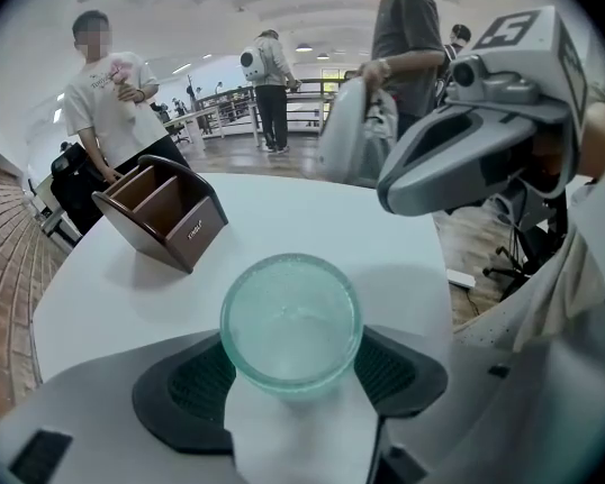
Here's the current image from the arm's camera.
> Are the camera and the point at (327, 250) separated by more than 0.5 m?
Nope
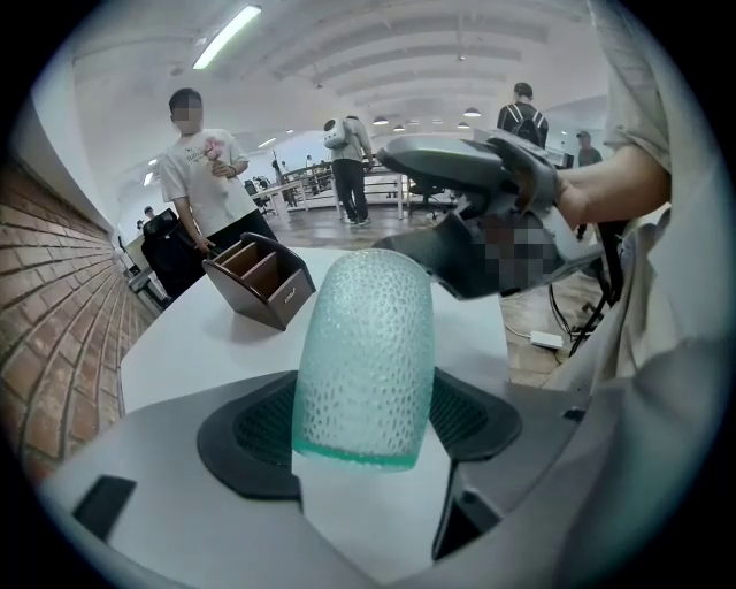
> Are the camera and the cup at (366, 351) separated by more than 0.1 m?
Nope
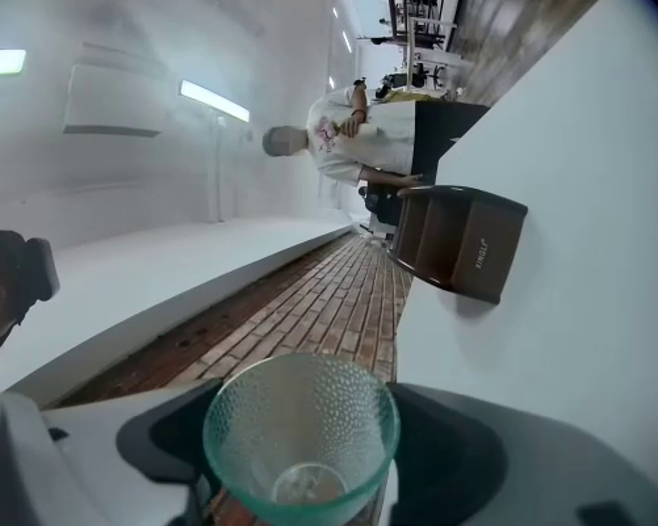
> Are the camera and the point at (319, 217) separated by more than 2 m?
Yep
